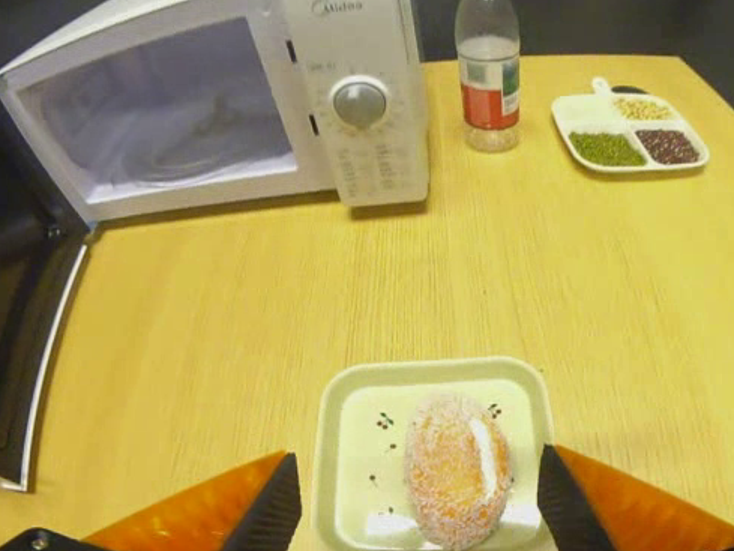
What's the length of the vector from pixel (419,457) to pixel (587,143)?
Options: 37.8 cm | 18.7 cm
37.8 cm
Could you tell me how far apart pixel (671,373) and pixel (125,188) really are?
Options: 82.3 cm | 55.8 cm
55.8 cm
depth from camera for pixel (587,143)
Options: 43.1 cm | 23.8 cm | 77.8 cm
43.1 cm
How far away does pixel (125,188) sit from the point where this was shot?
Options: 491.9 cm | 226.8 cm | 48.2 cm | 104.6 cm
48.2 cm
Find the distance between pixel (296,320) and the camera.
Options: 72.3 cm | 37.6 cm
37.6 cm
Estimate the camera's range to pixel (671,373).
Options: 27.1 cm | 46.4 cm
27.1 cm
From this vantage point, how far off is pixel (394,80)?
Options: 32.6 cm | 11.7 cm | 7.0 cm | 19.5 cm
32.6 cm
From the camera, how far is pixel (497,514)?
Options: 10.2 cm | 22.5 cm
22.5 cm
